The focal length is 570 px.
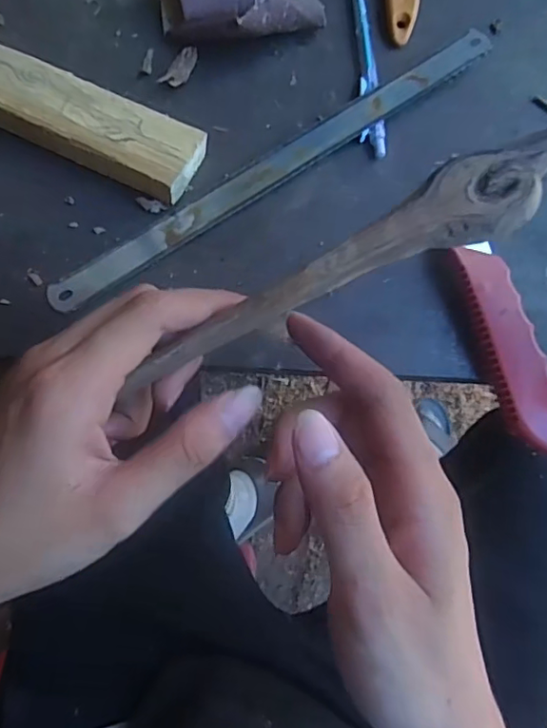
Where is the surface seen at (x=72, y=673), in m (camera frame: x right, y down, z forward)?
(-0.142, 0.218, 0.399)

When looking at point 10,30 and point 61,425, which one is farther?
point 10,30

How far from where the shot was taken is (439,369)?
311 mm

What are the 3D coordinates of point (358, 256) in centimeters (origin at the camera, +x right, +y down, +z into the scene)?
(3.1, -4.0, 20.7)

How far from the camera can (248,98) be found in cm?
34.8

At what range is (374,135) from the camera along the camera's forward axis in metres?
0.339

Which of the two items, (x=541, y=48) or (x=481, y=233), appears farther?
(x=541, y=48)

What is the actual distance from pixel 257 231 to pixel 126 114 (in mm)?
99

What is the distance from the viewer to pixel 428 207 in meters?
0.203

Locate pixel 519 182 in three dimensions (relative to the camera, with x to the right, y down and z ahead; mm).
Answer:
(84, -62, 197)

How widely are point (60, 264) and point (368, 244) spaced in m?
0.179

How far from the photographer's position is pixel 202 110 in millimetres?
341

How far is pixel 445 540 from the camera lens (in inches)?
8.14

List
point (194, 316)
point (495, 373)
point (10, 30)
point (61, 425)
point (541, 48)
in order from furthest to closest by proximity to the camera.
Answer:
point (541, 48), point (10, 30), point (495, 373), point (194, 316), point (61, 425)

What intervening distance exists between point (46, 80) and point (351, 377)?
0.818 ft

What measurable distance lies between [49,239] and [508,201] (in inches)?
9.15

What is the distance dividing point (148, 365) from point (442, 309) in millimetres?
170

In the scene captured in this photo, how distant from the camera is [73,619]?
410 millimetres

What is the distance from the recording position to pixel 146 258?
30.6 cm

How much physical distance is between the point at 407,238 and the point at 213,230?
14.1 cm

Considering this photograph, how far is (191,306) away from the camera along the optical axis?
0.700 ft

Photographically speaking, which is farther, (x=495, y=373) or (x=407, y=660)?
(x=495, y=373)

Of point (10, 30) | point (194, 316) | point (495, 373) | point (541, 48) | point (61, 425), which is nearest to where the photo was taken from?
point (61, 425)
